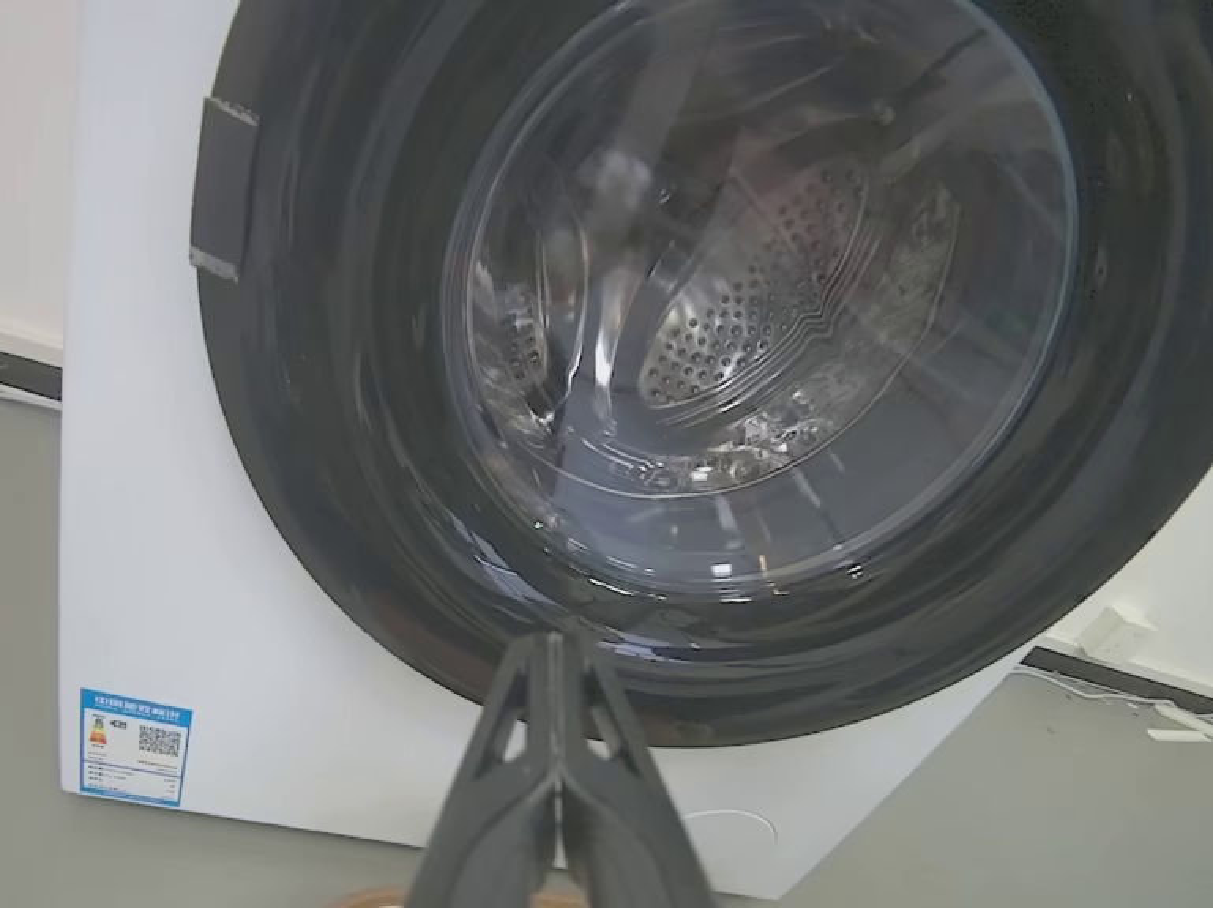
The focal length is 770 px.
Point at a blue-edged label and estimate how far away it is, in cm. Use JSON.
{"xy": [130, 743], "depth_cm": 49.6}
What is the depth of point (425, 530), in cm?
39.7
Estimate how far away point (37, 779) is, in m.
0.558
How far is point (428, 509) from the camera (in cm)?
39.3
